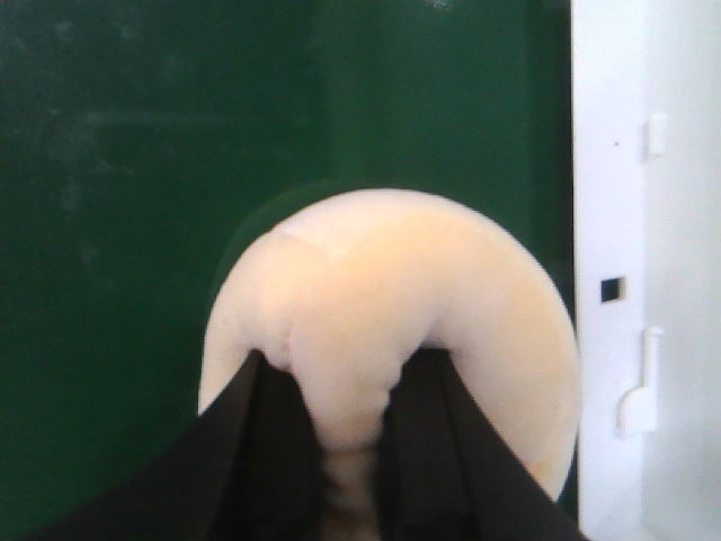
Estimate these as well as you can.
Q: which of the surface at (436, 330) and the surface at (207, 276) does the camera see from farther away
Tell me briefly.
A: I'd go with the surface at (207, 276).
Q: distance from camera to the tan bun at (383, 317)? No need to be exact. Tell me briefly.
A: Close to 97 millimetres.
Q: What depth does the camera see the surface at (202, 290) at? No need to be exact. Tell me briefly.
A: Approximately 128 millimetres.
Q: How far is the tan bun at (383, 317) to the surface at (210, 269)? No need to be exact. Tell me briefly.
A: Around 49 millimetres, point to point.
